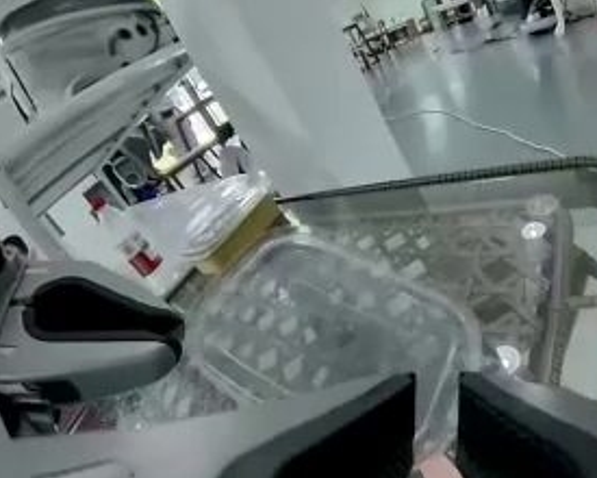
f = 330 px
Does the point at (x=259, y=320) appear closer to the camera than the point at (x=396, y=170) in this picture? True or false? true
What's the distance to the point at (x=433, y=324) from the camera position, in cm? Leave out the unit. 24.4
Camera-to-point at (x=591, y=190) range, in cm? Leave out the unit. 22.5
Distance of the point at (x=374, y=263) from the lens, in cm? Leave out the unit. 35.2
